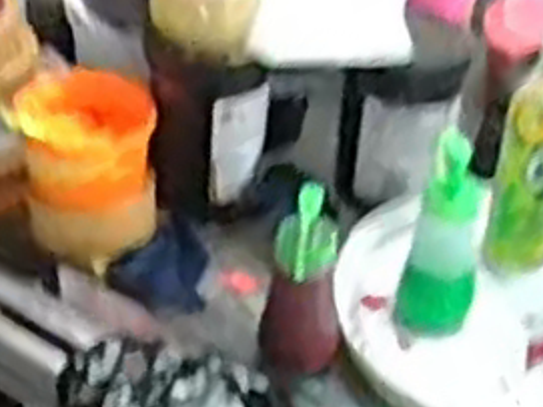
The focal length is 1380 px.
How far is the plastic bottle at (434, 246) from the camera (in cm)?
107.1
